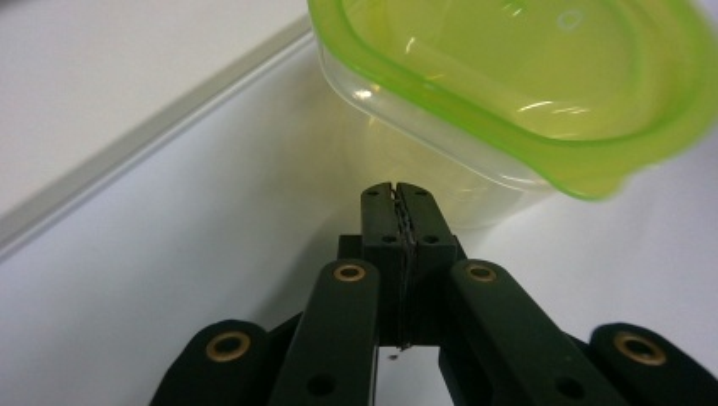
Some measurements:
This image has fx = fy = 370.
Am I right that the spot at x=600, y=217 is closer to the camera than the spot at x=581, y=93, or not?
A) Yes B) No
A
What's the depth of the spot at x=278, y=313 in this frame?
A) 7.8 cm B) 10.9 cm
B
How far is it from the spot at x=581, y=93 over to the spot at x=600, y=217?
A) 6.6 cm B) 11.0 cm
A
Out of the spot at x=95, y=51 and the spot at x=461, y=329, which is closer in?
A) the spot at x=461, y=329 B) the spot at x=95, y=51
A
